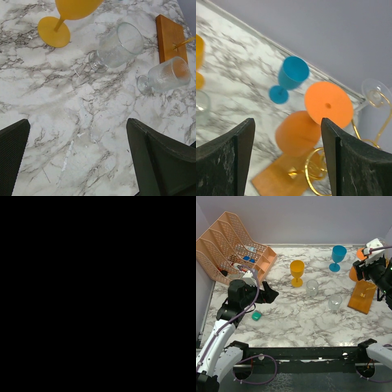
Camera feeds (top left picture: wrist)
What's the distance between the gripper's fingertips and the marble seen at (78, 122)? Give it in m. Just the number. 0.220
